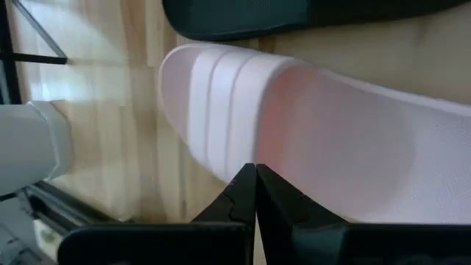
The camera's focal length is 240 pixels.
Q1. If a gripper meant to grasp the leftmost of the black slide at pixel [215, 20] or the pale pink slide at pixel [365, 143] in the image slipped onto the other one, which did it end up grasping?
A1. the pale pink slide

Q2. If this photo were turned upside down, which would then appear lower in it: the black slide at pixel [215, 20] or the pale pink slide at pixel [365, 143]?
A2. the black slide

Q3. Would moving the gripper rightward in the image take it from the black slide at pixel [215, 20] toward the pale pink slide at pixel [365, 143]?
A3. yes

